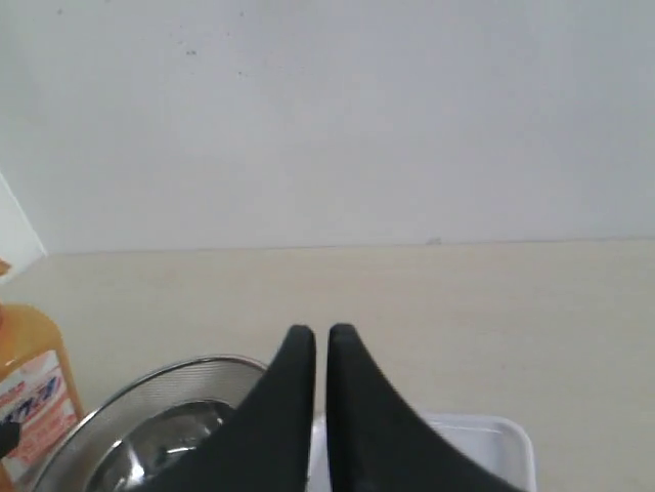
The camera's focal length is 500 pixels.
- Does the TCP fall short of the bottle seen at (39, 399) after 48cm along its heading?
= no
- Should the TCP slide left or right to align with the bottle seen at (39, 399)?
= left
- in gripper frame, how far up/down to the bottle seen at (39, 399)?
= down: 19.8cm
